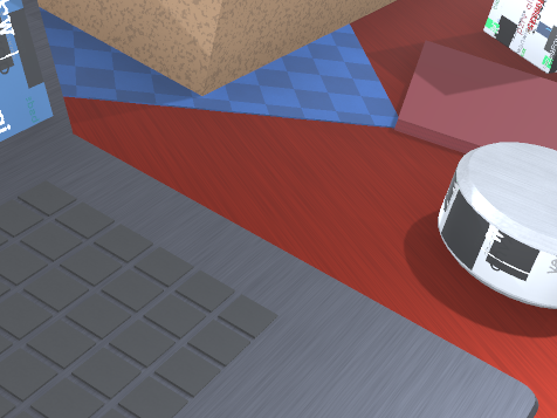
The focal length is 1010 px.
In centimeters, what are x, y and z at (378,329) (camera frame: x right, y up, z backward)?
(3.7, -4.5, -37.5)

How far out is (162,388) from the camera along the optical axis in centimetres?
32.6

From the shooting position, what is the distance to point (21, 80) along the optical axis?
1.351 feet

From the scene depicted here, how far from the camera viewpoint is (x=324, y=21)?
0.592 m

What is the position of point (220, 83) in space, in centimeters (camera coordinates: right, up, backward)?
(-3.0, 6.5, -52.0)

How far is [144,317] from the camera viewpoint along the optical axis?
352 millimetres

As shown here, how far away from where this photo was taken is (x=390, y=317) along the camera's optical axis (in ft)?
1.255

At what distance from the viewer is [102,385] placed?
321mm

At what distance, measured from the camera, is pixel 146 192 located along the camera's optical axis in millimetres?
413

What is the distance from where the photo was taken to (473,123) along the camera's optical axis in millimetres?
539

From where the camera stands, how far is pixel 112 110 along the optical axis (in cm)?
48.1
